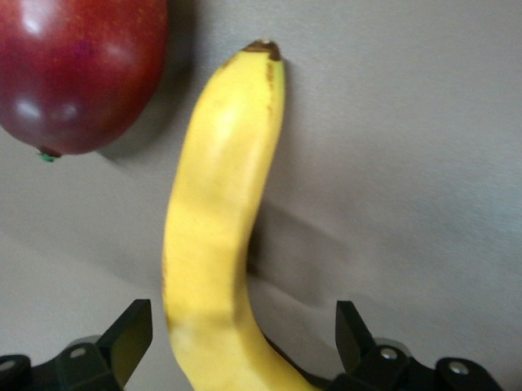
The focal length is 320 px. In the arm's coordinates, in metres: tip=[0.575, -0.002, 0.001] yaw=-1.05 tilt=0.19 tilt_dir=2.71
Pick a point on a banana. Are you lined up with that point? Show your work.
Banana: at (223, 353)
Going straight down, the gripper lands at: (243, 318)
Error right in the image ≈ -0.003 m
Error up in the image ≈ -0.001 m
Image right, in the arm's axes = (cos(yaw), sin(yaw)) = (cos(-1.05), sin(-1.05)) = (0.498, -0.867)
Image up, in the arm's axes = (-sin(yaw), cos(yaw)) = (0.867, 0.498)
Move = error right × image right + error up × image up = -0.003 × (0.498, -0.867) + (-0.001) × (0.867, 0.498) = (-0.002, 0.002) m
New position = tip + move = (0.575, -0.002) + (-0.002, 0.002) = (0.573, 0.000) m
Length of the move = √((-0.002)² + 0.002²) = 0.003 m
Lined up (within 0.02 m)? 0.003 < 0.02, so yes
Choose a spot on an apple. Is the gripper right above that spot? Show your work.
Apple: at (82, 61)
Going straight down, the gripper lands at: (243, 318)
Error right in the image ≈ -0.040 m
Error up in the image ≈ 0.119 m
Image right, in the arm's axes = (cos(yaw), sin(yaw)) = (cos(-1.05), sin(-1.05)) = (0.498, -0.867)
Image up, in the arm's axes = (-sin(yaw), cos(yaw)) = (0.867, 0.498)
Move = error right × image right + error up × image up = -0.040 × (0.498, -0.867) + 0.119 × (0.867, 0.498) = (0.083, 0.094) m
New position = tip + move = (0.575, -0.002) + (0.083, 0.094) = (0.658, 0.092) m
Length of the move = √(0.083² + 0.094²) = 0.125 m
Lined up (within 0.02 m)? 0.125 ≥ 0.02, so no
